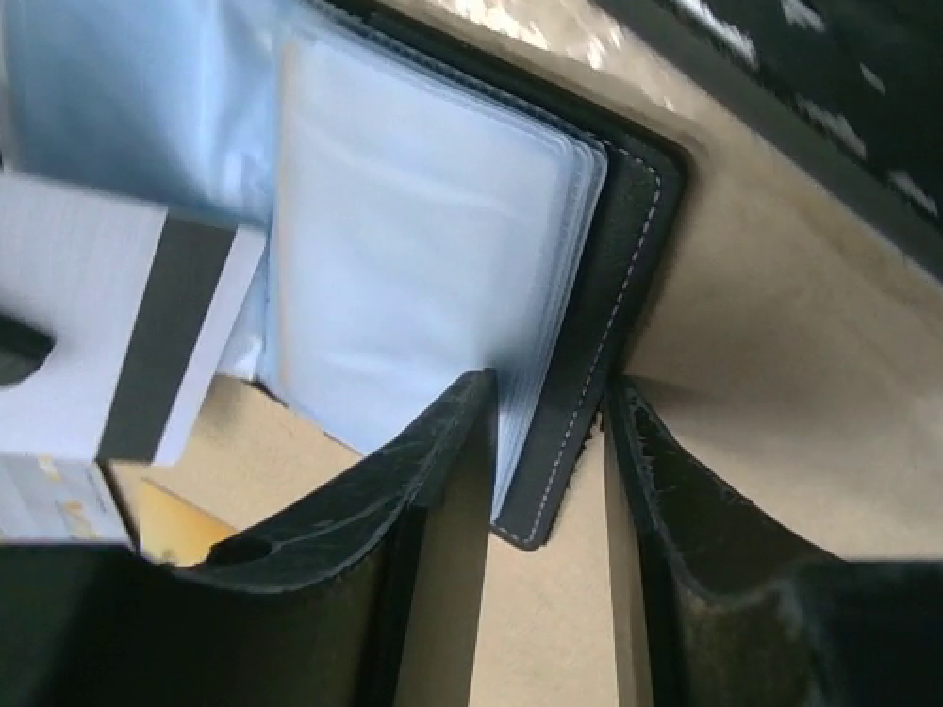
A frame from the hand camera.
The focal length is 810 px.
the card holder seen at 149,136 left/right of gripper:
left
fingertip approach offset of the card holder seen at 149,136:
1.7 in
